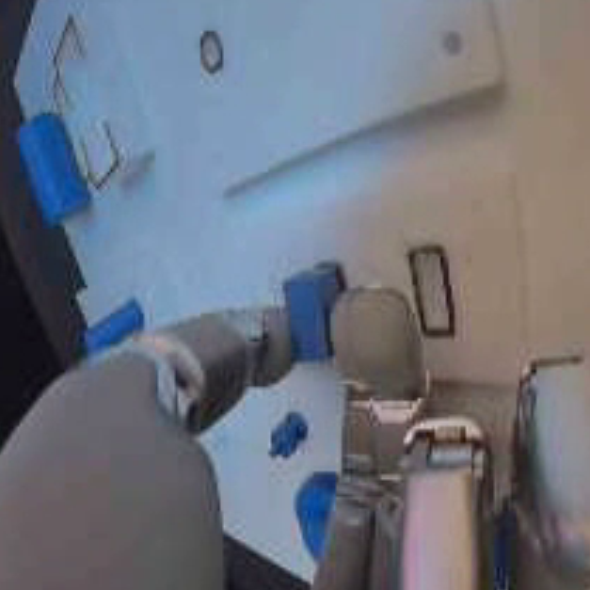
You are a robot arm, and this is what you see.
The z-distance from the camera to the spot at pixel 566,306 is 9.0 cm.
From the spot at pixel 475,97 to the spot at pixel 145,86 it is 14.1 cm.
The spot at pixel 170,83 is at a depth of 15.0 cm.
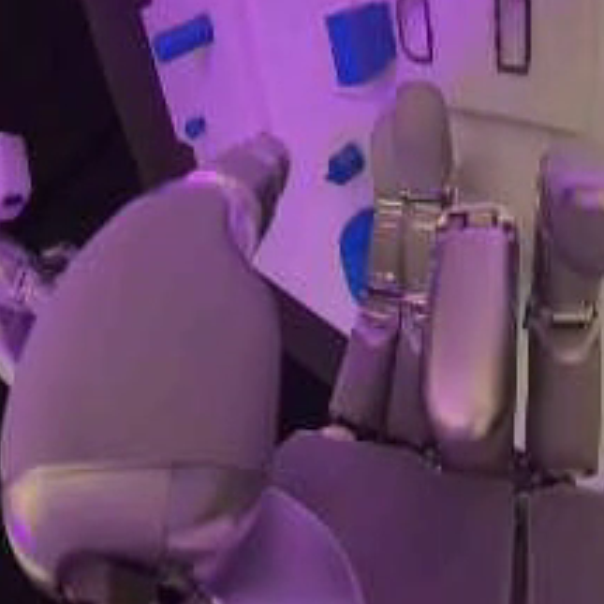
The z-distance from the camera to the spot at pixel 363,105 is 16.6 cm.
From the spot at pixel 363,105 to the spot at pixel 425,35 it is 5.1 cm.
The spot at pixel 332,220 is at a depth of 23.6 cm.
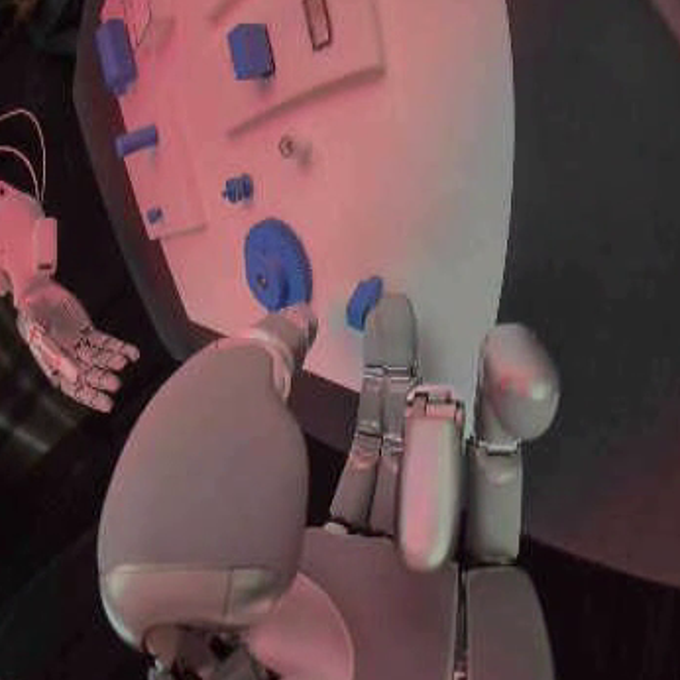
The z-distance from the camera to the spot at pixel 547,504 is 13.6 cm.
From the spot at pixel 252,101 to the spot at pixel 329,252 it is 8.9 cm.
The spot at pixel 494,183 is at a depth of 9.5 cm.
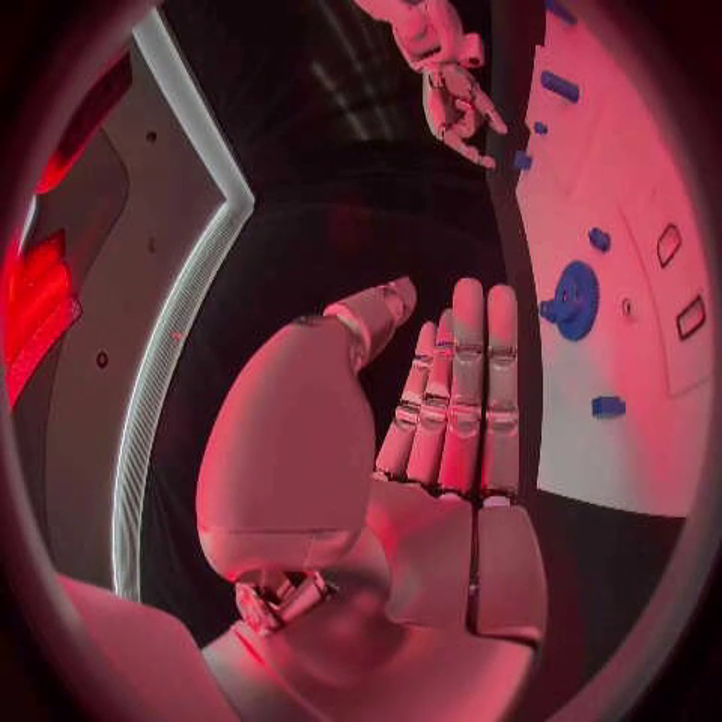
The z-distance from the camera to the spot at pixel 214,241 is 146.2 cm.
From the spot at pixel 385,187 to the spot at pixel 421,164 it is 23.2 cm.
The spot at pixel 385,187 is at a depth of 91.3 cm.
